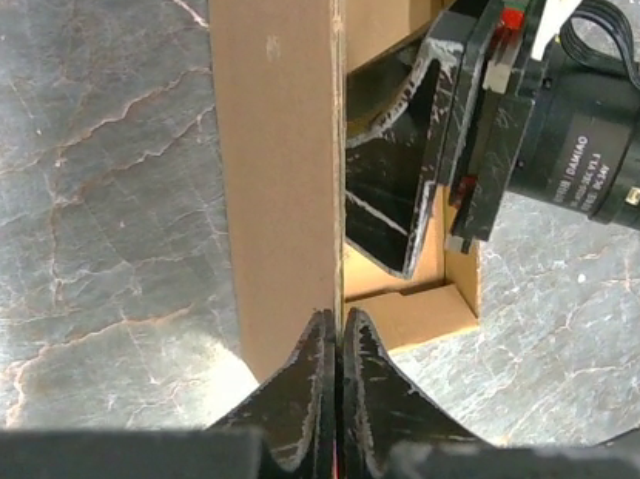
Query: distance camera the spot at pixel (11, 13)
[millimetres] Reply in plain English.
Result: The range from the camera to the spot at pixel (11, 13) is 240 millimetres.
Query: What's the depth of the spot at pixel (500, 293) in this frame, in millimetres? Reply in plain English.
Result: The distance between the lens and the spot at pixel (500, 293) is 394 millimetres.
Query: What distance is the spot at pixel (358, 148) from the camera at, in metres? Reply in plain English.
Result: The camera is separated from the spot at pixel (358, 148) by 0.216 metres.
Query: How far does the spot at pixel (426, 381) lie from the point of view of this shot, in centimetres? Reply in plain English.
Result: The distance from the camera to the spot at pixel (426, 381) is 9.7 centimetres.
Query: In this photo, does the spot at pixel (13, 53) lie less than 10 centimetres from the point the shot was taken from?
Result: nope
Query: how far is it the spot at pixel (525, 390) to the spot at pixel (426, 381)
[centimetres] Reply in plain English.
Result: A straight line from the spot at pixel (525, 390) to the spot at pixel (426, 381) would be 36.4 centimetres long.
